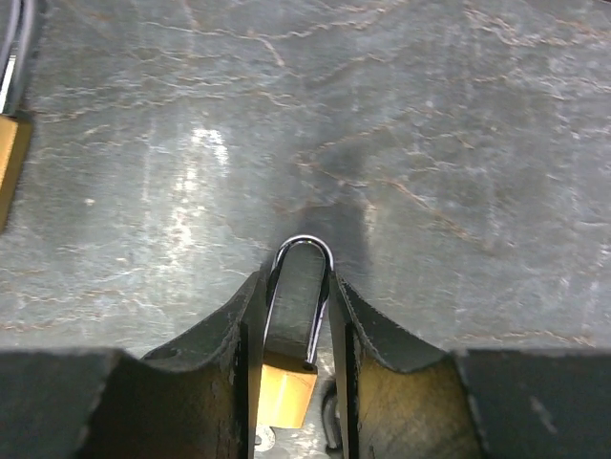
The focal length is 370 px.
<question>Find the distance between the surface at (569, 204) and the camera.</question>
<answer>Roughly 14 centimeters.</answer>
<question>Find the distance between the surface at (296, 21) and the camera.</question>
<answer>Roughly 13 centimeters.</answer>
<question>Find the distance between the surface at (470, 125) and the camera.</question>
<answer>Roughly 14 centimeters.</answer>
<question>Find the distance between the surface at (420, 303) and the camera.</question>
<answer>Roughly 15 centimeters.</answer>
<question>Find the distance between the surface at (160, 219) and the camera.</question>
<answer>Roughly 15 centimeters.</answer>
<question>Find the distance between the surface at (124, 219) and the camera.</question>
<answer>Roughly 15 centimeters.</answer>
